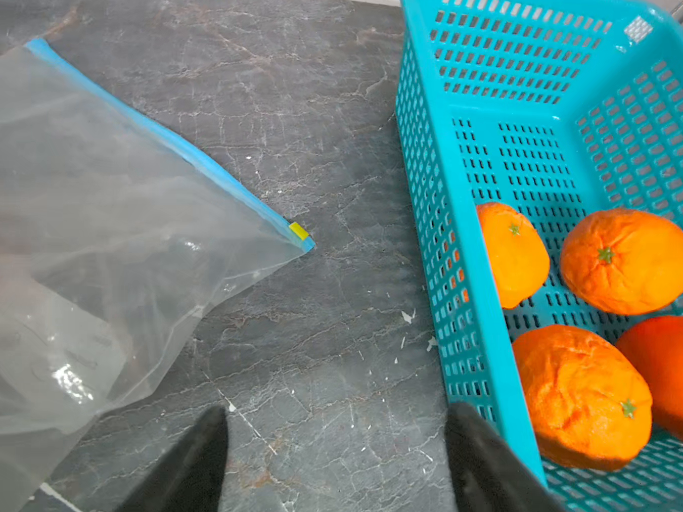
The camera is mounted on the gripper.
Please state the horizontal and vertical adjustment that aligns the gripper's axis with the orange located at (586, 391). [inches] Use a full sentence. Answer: To center the orange located at (586, 391) on the tool axis, the gripper moves 5.1 inches right and 2.3 inches down.
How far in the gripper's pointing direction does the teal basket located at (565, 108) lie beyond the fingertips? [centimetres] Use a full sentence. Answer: Along where the gripper points, the separation between its tips and the teal basket located at (565, 108) is 31.4 centimetres.
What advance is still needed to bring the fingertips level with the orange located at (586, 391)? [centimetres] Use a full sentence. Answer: The gripper's remaining advance to be level with the orange located at (586, 391) is 6.0 centimetres.
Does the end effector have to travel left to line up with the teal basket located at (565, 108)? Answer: no
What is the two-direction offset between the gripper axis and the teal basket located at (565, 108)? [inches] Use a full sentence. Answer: The sideways and vertical offset from the gripper's axis to the teal basket located at (565, 108) is 9.5 inches right and 1.5 inches up.
